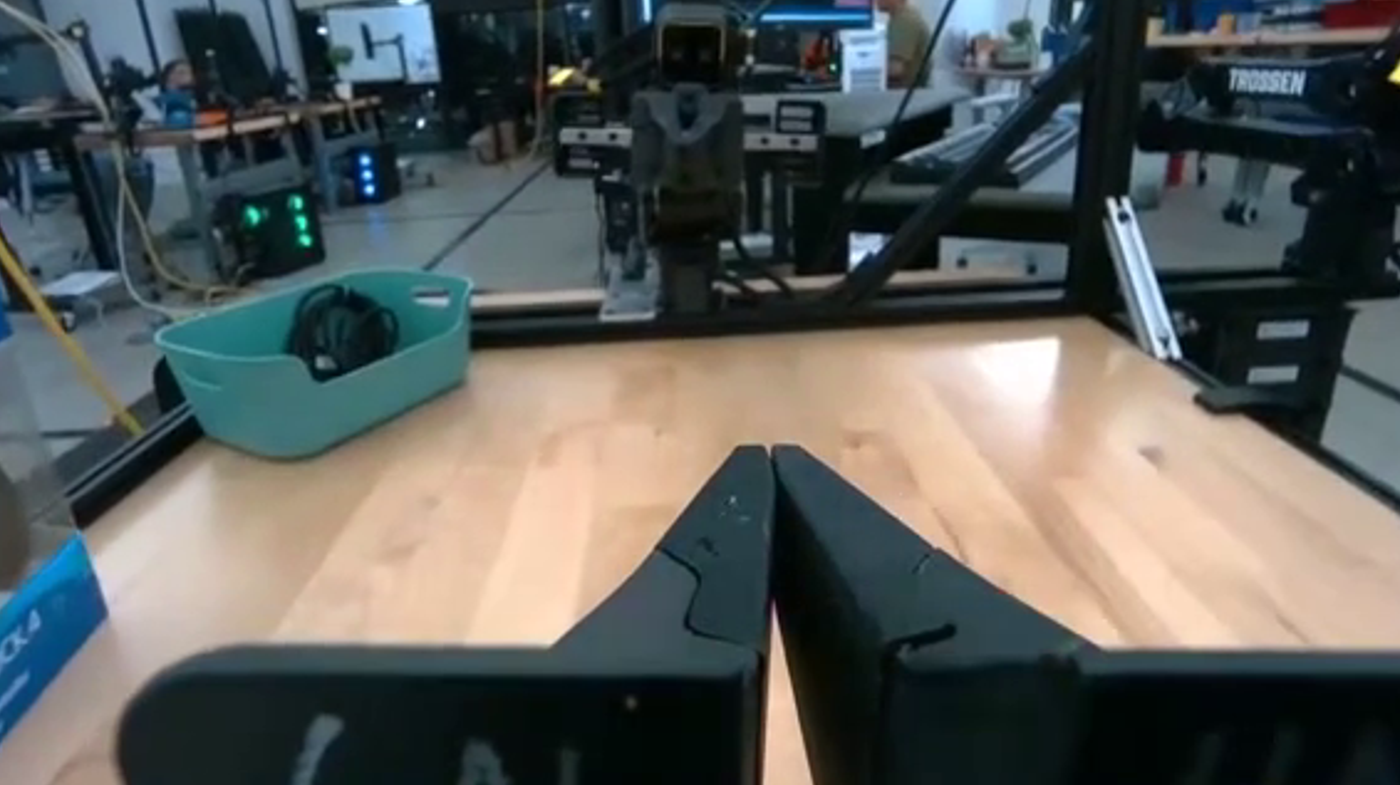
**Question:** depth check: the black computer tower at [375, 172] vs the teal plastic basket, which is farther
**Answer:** That would be the black computer tower.

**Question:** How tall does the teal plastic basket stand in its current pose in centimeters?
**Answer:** I'd say 7.8 cm.

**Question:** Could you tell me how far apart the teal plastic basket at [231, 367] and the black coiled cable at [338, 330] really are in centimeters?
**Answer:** I get 14.3 cm.

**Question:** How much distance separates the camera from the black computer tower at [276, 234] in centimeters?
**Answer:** Estimated at 447.9 cm.

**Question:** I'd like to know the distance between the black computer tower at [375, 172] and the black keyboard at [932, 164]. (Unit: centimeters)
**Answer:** It's about 512.9 cm.

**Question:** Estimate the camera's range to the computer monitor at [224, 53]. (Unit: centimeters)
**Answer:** The computer monitor at [224, 53] sits about 460.4 cm away.

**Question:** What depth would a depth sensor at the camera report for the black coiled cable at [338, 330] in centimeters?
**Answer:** Estimated at 64.0 cm.

